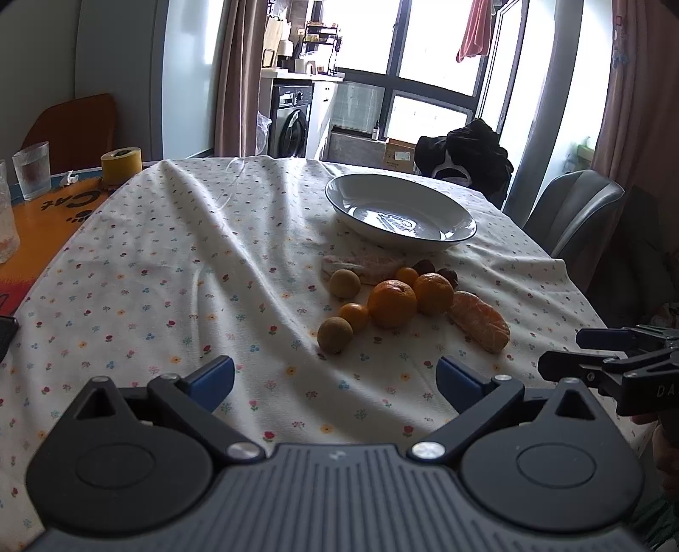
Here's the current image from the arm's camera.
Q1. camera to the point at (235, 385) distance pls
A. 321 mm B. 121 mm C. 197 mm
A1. C. 197 mm

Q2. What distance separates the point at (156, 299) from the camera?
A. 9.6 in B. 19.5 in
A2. A. 9.6 in

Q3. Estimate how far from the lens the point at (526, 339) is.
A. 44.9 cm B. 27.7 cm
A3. B. 27.7 cm

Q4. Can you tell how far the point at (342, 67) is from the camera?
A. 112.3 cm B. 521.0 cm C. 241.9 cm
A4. C. 241.9 cm

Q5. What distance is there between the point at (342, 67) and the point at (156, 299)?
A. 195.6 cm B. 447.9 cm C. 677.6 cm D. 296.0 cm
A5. D. 296.0 cm

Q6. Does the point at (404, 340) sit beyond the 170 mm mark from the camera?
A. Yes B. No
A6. A. Yes

